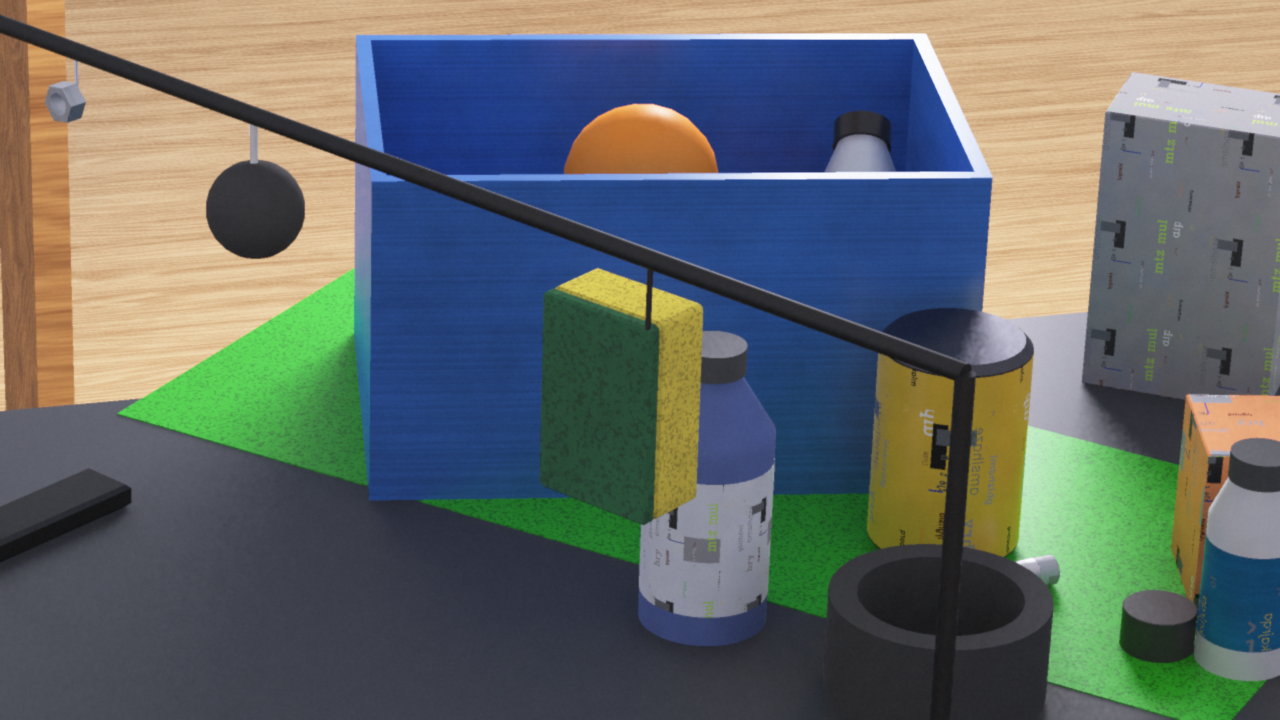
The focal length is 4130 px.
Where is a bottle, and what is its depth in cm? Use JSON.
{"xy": [1243, 568], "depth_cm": 187.6}
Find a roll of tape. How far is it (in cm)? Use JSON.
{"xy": [901, 634], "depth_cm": 182.8}
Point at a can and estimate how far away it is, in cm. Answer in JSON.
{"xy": [926, 429], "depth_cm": 195.5}
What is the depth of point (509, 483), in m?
2.040
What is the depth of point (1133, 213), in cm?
214.4
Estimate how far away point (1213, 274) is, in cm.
214.2
